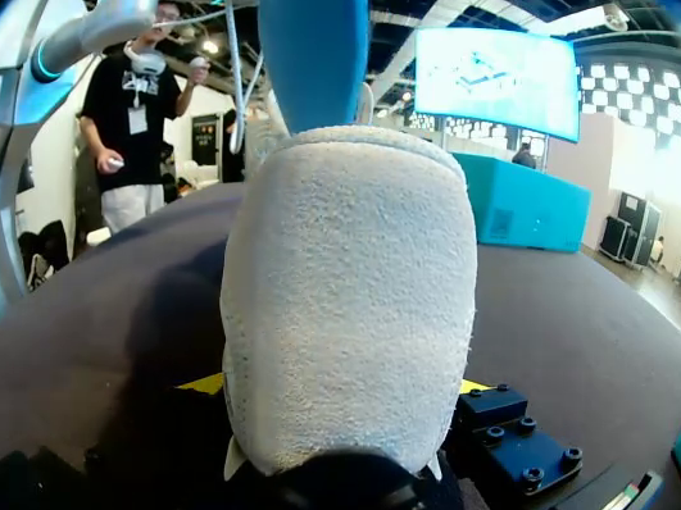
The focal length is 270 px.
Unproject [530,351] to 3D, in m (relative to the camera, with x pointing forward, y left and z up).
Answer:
(0.164, -0.150, -0.073)

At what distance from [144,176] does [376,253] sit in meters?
1.183

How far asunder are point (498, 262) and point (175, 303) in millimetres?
387

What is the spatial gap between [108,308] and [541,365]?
0.370m

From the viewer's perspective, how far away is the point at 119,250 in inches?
11.84

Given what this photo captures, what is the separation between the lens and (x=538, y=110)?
3.309 feet

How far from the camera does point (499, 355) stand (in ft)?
0.534

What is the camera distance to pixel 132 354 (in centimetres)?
13.7

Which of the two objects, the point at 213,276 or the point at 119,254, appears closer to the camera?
the point at 213,276

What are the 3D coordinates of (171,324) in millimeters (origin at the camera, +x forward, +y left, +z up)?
(173, 130, -52)

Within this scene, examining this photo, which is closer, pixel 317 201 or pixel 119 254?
pixel 317 201

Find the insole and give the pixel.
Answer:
[313, 36]

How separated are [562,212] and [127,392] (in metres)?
0.635

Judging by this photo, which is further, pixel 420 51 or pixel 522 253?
pixel 420 51

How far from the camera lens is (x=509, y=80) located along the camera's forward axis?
3.449ft

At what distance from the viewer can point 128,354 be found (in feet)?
0.446

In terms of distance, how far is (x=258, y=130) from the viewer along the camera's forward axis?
286.9 centimetres

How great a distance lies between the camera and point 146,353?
0.141 meters
